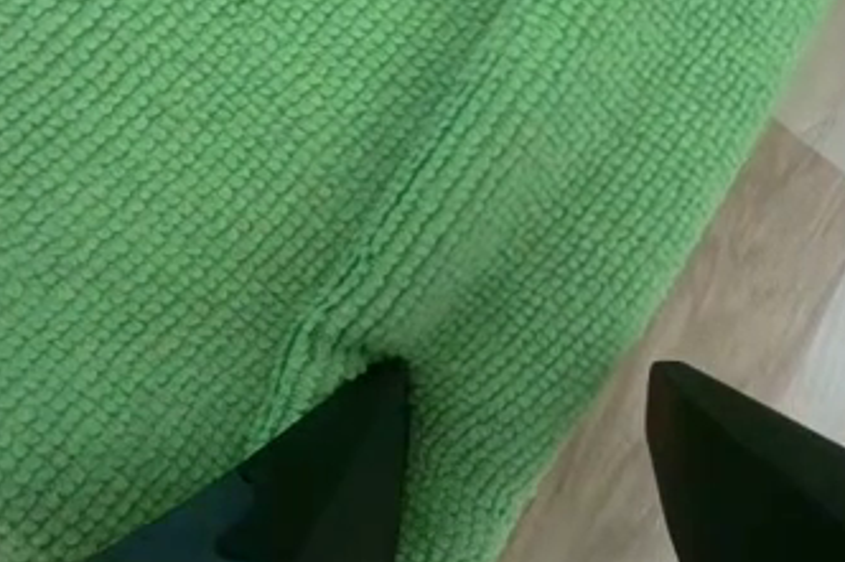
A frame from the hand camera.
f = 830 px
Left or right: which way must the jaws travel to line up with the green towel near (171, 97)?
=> left
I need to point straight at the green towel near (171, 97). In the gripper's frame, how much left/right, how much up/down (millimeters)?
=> left 45 / up 38
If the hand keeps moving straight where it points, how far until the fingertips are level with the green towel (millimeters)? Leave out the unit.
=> 9
